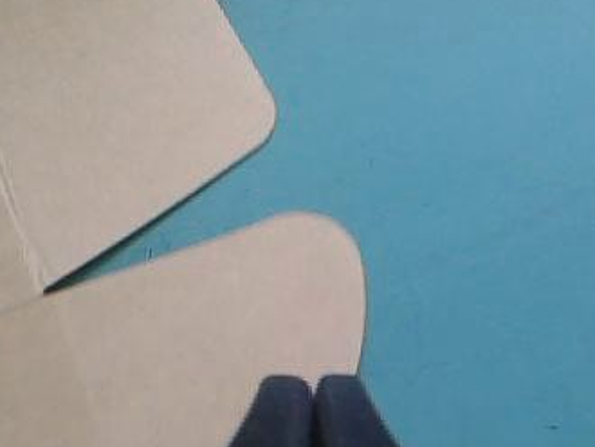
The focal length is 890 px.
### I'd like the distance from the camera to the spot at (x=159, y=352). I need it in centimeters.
About 25.5 cm

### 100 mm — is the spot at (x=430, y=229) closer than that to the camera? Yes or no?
No

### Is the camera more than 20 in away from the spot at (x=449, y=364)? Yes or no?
No

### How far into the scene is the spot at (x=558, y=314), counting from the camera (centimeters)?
About 27.2 cm

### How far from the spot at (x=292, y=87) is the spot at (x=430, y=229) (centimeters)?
About 7.4 cm

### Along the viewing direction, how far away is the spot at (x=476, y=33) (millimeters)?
About 337 mm

